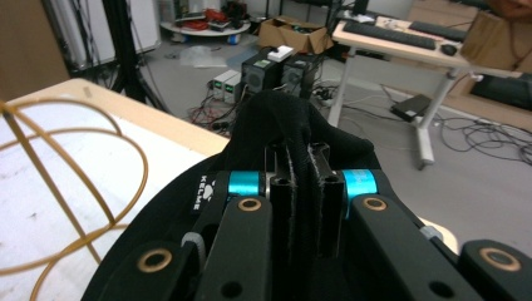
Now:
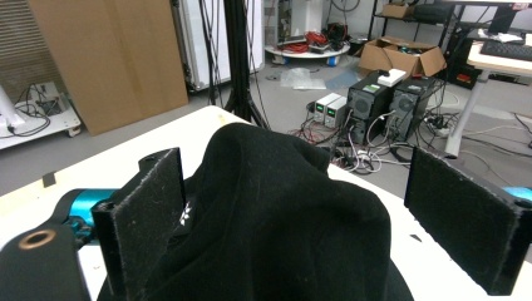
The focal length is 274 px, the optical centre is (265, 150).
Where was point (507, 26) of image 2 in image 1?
[364, 9]
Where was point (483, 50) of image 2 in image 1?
[345, 28]
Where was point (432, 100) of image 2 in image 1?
[317, 75]
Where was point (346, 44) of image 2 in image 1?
[246, 23]
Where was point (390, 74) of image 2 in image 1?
[279, 50]
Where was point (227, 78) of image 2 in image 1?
[114, 55]
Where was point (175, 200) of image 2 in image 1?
on the gripper
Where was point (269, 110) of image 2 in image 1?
[168, 90]
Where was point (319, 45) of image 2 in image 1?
[218, 23]
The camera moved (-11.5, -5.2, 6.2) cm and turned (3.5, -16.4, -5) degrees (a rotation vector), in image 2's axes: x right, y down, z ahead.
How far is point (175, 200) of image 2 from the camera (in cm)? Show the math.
Match in image 1: it moves with the camera, so can't triangulate
Depth ≈ 9.4 cm
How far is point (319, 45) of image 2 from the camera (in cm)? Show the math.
Match in image 1: (218, 23)
Lens distortion: small
With the camera's turn undone = (218, 23) rotated by (-3.5, 16.4, 5) degrees = (307, 43)
Shift in x = 307 - 319 = -12 px
Pixels from centre = 307 - 265 = 42 px
Depth = (focal length · move right - pixels from centre · move ahead) / shift = (274 · (-11.5) - 42 · 6.2) / (-12) = (-3151 - 260.4) / (-12) = -3411.4 / (-12) = 284.3 cm
